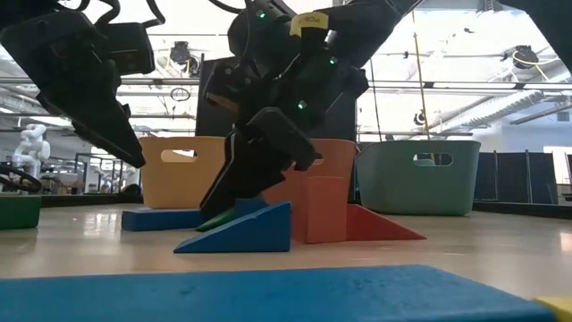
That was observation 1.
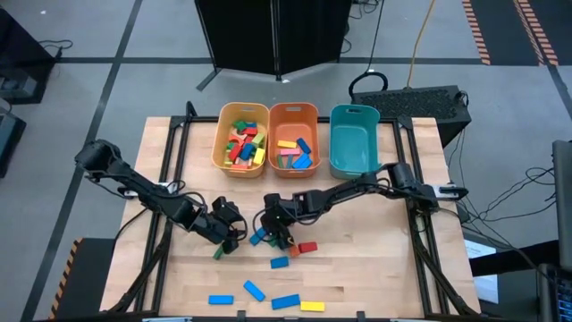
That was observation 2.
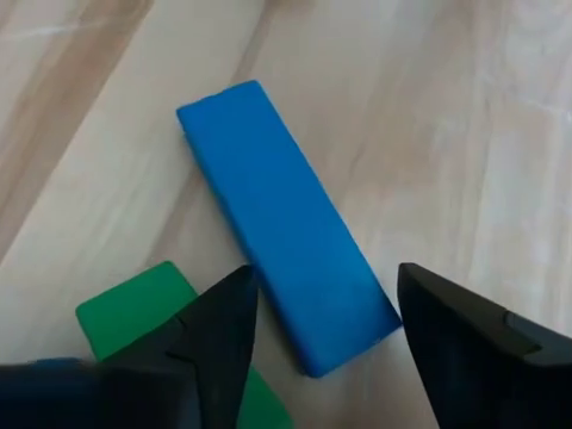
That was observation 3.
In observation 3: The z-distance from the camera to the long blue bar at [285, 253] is 9.2 cm.
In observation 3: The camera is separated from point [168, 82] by 11.6 cm.
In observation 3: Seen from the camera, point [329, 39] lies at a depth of 12.4 cm.
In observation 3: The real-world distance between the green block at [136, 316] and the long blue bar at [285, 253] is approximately 3.6 cm.
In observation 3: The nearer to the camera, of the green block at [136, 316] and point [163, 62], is the green block at [136, 316].
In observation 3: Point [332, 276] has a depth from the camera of 9.2 cm.
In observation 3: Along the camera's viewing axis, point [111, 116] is 11.1 cm out.
